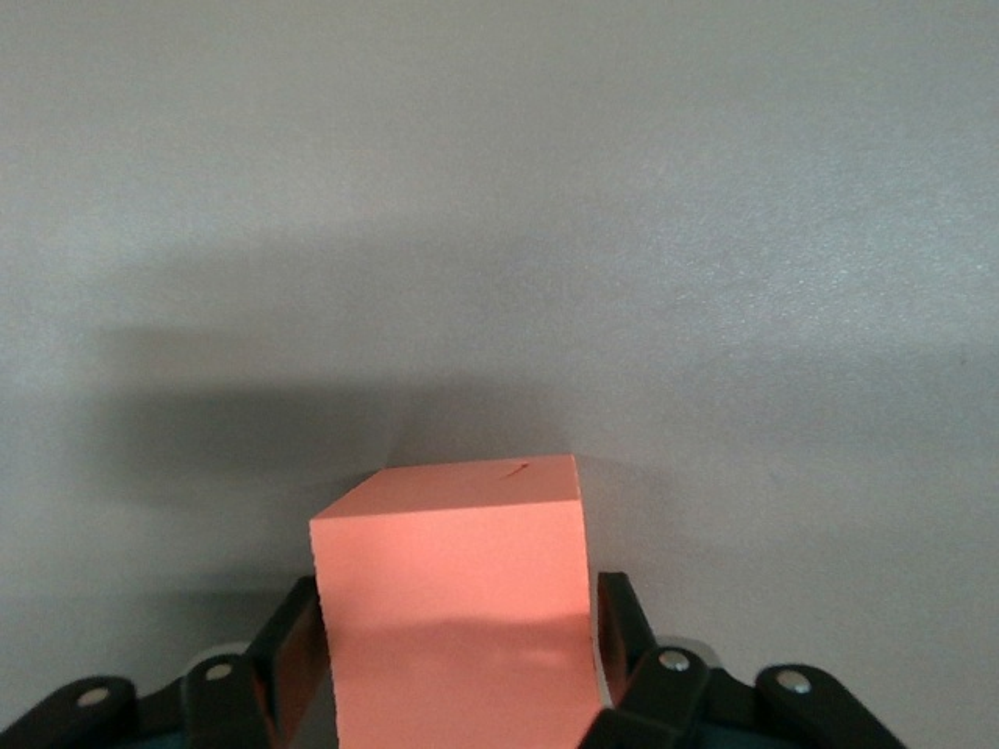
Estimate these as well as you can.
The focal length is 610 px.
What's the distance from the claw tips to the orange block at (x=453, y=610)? The straight-line distance between the gripper tips and the orange block at (x=453, y=610) is 31 millimetres.
